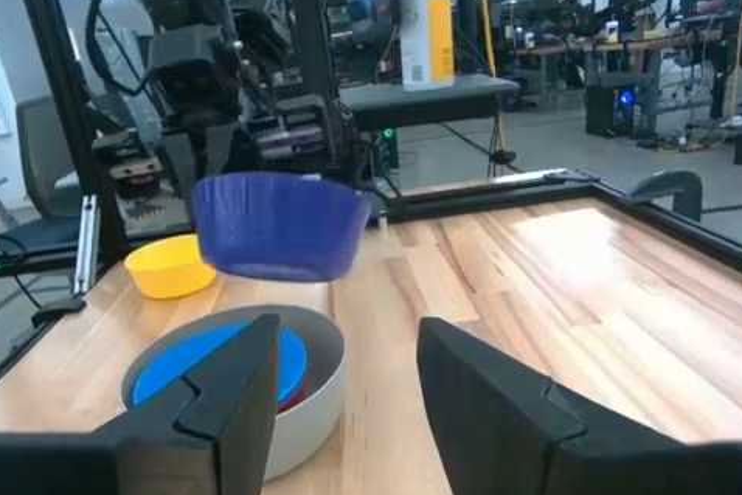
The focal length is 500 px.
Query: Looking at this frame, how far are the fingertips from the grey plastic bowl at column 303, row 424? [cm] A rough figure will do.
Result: 21
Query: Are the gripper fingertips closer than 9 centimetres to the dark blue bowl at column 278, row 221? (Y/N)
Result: N.
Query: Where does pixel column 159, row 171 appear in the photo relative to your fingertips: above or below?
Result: Above.
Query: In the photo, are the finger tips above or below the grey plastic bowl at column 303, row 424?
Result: Above.
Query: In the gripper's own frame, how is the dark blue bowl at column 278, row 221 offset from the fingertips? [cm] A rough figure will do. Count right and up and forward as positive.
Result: (-3, -2, 15)
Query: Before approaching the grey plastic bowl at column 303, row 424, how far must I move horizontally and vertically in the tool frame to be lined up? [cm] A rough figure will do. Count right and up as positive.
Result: (-2, -15)
